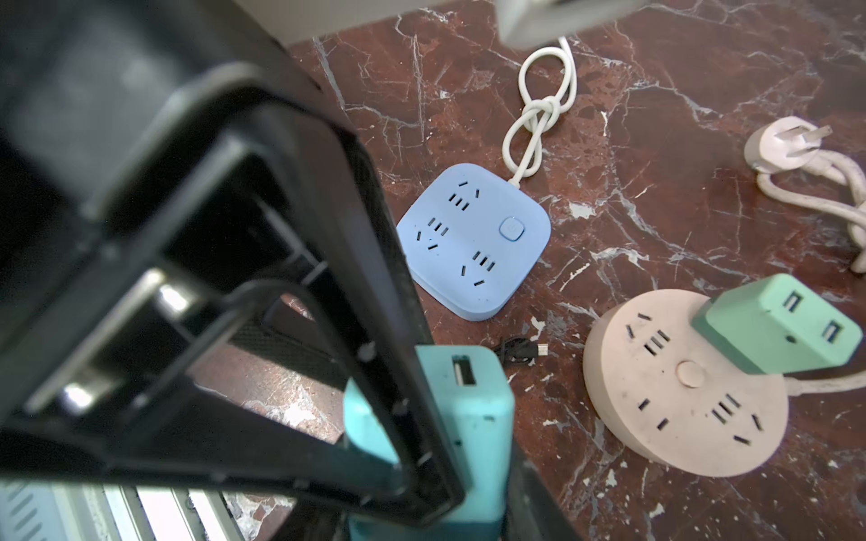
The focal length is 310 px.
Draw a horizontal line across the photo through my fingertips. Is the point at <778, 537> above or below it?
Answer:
Below
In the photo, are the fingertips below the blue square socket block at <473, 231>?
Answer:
Yes
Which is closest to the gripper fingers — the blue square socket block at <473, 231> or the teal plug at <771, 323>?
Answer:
The blue square socket block
